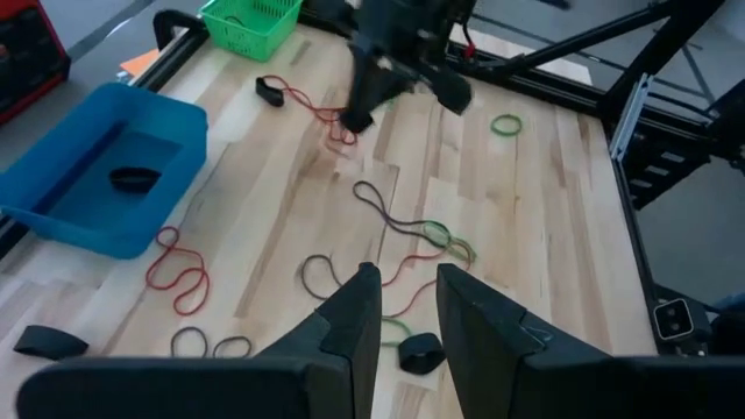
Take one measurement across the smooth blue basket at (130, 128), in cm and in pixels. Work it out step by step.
Actual size ≈ 18.8 cm
Opposite edges: (57, 239), (150, 93)
Apparent size = √((150 − 57)² + (239 − 93)²) = 173 px
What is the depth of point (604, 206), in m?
0.59
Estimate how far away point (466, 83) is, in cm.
35.1
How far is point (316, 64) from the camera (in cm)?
63.6
